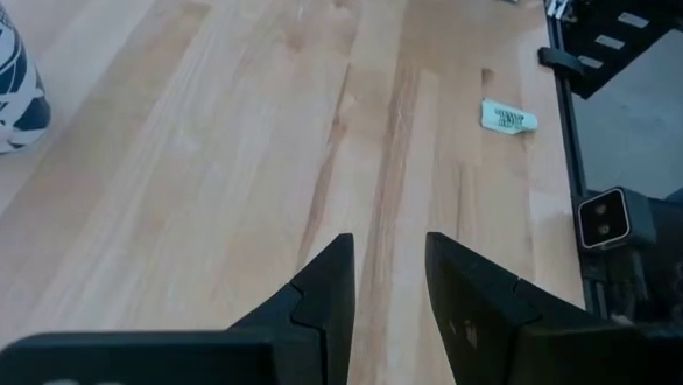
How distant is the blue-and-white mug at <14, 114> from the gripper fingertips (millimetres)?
260 millimetres.
